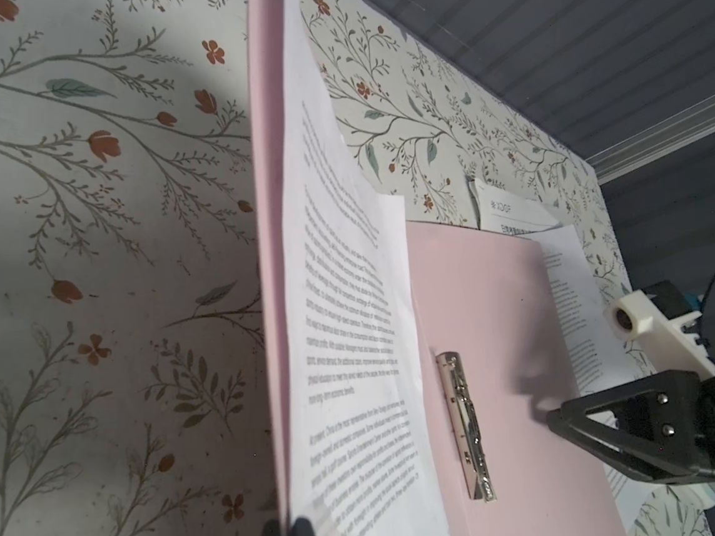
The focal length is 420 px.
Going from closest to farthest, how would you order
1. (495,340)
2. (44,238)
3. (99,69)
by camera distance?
(44,238) → (99,69) → (495,340)

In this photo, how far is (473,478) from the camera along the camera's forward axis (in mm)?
302

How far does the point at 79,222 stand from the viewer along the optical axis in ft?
0.573

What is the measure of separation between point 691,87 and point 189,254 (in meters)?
0.807

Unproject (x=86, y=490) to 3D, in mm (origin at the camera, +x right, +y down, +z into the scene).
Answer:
(-105, 81, 143)

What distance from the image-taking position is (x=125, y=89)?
8.46 inches

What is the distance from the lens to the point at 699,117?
78.4 cm

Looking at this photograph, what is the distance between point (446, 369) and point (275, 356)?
9.82 inches

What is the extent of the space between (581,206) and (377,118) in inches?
17.38

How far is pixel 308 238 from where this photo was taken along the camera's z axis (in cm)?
11.7

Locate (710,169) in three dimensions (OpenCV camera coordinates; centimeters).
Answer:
(53.6, -13.8, 77.6)

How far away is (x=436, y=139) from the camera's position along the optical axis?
448 mm

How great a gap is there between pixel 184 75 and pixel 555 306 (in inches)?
16.94

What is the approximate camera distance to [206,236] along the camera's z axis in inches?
8.65

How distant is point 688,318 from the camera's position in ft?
1.249

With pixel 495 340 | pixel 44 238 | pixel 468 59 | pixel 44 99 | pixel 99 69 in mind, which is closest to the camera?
pixel 44 238

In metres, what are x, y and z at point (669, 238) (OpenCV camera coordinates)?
(0.496, -0.040, 0.793)

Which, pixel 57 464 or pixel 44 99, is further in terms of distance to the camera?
pixel 44 99

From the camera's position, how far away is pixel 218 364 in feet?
0.656

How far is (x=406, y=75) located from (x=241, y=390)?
35.2cm

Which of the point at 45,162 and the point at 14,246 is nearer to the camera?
the point at 14,246

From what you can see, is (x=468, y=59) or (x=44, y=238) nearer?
(x=44, y=238)

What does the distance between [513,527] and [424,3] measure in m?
0.491
